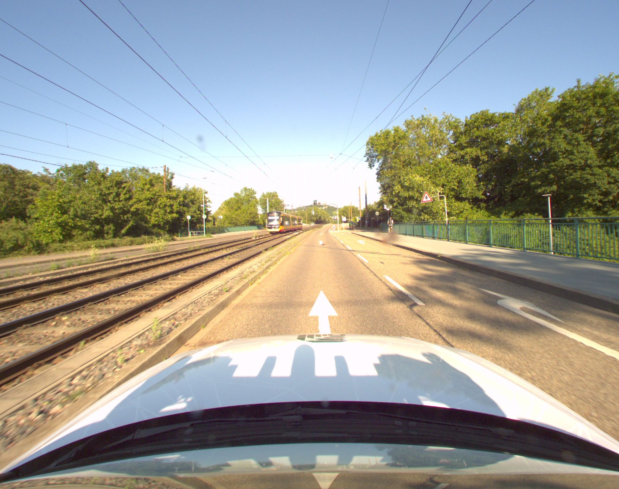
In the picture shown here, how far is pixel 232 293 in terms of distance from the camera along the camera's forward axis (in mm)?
6243

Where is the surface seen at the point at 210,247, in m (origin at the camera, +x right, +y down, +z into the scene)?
(-7.06, 0.20, 21.51)

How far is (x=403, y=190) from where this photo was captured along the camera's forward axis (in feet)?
105

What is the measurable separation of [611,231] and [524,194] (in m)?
11.0

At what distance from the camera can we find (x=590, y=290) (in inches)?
216

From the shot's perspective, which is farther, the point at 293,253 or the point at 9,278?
the point at 293,253

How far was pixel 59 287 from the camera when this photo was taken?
851cm

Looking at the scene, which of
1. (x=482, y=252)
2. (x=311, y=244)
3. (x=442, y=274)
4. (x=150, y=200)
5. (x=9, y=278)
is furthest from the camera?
(x=150, y=200)

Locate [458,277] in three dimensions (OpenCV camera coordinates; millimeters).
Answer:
(4071, 877, 8008)

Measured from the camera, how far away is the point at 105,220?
78.7 feet

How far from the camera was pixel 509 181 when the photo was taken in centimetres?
4186

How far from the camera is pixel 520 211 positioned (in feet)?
113

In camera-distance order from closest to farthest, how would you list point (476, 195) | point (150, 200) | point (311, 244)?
point (311, 244)
point (476, 195)
point (150, 200)

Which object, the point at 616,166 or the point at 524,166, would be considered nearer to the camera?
the point at 616,166

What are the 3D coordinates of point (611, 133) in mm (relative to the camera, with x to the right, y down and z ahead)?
(27144, -9802, 25035)

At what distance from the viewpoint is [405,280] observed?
7791 millimetres

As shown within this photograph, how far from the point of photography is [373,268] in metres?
9.94

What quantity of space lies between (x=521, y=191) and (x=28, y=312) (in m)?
44.1

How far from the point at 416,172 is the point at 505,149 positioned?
10838 millimetres

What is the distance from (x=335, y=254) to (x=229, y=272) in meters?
6.73

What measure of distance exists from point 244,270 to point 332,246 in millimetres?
11266

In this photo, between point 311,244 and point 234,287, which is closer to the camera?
point 234,287

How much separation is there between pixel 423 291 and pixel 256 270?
4897mm
